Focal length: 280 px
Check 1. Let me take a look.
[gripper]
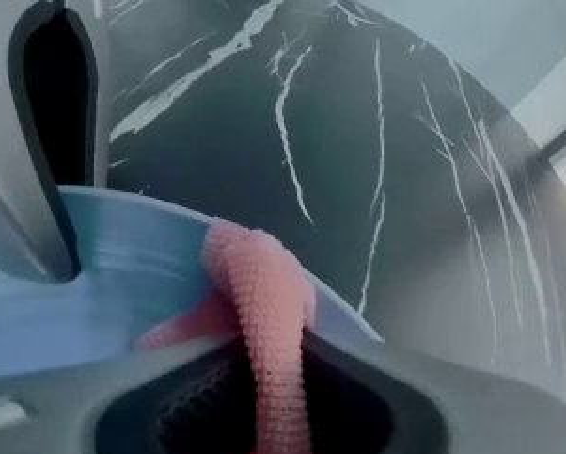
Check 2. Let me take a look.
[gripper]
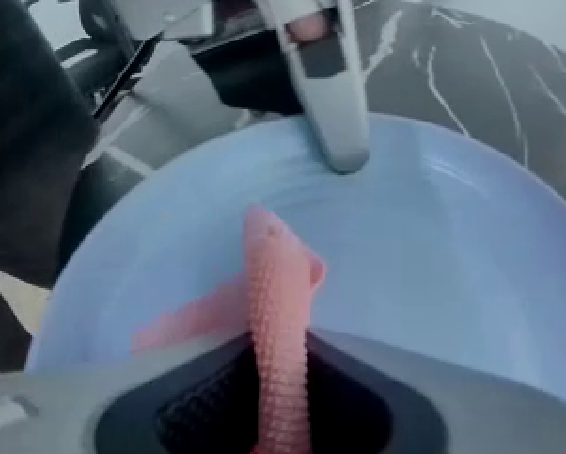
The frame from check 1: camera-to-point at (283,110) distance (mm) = 192
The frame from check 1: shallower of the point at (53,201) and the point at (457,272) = point at (53,201)
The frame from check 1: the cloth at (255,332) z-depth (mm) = 91
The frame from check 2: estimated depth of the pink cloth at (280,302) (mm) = 96
